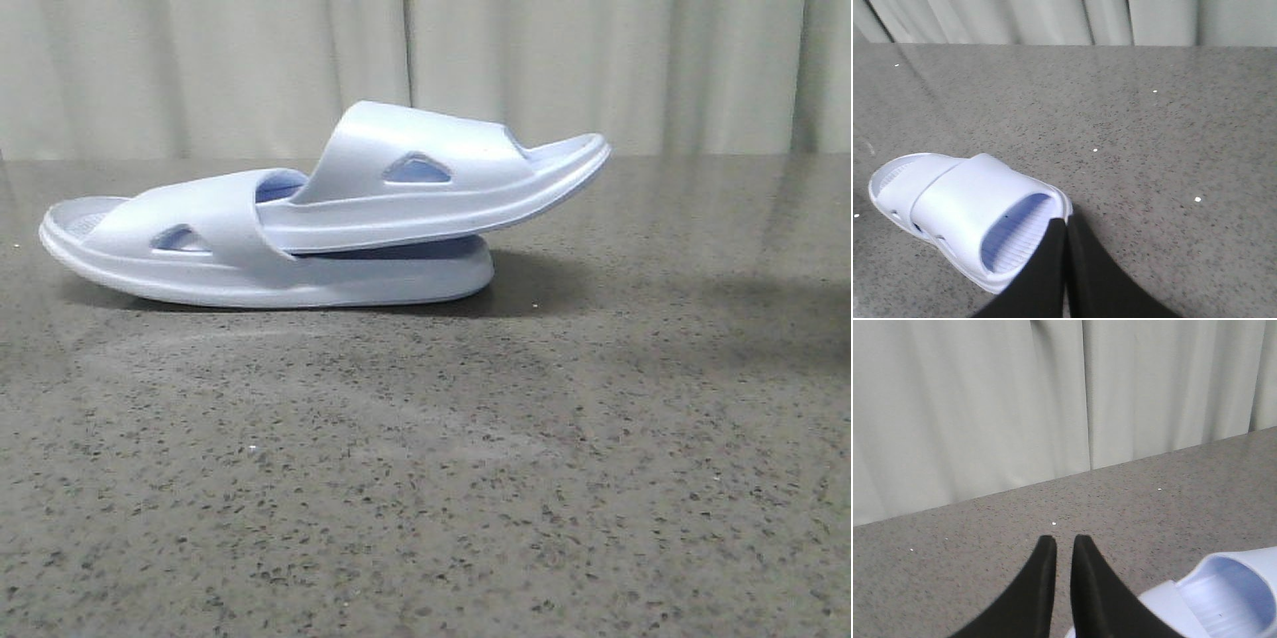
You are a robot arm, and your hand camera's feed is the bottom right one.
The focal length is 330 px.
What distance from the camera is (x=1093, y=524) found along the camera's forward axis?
0.490m

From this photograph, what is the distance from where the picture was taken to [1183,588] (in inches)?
13.18

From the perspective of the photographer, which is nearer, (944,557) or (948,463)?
(944,557)

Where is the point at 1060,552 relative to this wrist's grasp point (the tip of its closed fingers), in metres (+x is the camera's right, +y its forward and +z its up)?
(-0.006, 0.326, -0.085)

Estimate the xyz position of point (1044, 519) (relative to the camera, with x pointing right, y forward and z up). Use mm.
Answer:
(-32, 504, -83)

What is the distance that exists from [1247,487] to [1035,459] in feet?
1.204

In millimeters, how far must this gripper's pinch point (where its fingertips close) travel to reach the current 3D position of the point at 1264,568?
250

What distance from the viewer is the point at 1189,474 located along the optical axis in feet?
1.981

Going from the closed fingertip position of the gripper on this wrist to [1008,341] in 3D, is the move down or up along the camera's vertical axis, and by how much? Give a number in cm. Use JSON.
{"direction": "up", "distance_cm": 21.0}

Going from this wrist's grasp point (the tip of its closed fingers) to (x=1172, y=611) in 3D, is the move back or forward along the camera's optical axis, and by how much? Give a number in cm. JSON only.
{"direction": "forward", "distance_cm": 18.0}

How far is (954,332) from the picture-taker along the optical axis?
444 mm

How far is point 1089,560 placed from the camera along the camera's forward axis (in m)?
0.093

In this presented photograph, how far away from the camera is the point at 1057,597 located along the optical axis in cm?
38.2

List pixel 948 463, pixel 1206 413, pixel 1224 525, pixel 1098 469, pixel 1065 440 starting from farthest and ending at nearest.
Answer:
1. pixel 1206 413
2. pixel 1098 469
3. pixel 1065 440
4. pixel 948 463
5. pixel 1224 525

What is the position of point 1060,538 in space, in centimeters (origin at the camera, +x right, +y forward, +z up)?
(-0.7, 46.7, -10.3)

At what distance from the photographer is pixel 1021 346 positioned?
47.4 centimetres

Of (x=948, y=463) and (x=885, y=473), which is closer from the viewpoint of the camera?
(x=885, y=473)

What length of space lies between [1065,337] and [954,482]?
0.293 m

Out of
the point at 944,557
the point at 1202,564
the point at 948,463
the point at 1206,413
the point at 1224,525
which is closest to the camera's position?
the point at 1202,564

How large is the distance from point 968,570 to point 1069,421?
28.5 centimetres

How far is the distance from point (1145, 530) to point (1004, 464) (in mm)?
255

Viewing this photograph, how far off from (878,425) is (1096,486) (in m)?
0.347

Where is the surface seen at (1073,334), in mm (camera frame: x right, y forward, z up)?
(12, 495, 198)

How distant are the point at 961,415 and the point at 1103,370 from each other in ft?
0.785

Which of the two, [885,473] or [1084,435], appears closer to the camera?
[885,473]

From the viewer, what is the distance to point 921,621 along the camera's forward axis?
0.361 m

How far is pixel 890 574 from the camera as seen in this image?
42.0 cm
